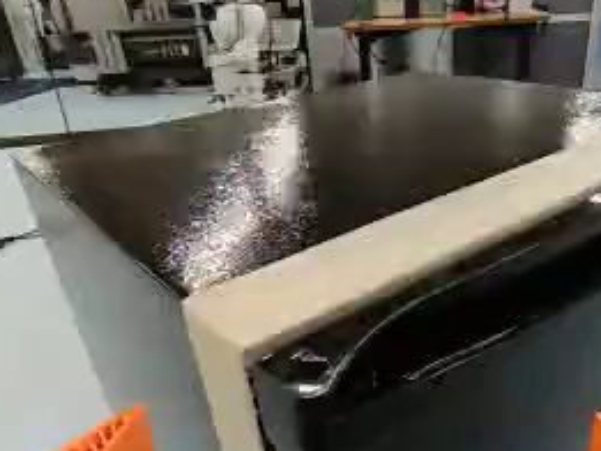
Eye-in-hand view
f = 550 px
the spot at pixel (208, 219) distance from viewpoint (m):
0.31
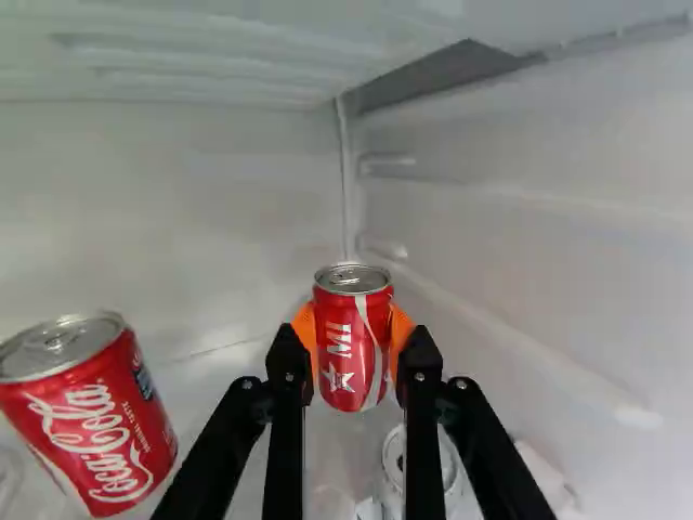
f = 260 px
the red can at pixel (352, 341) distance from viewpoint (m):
0.13
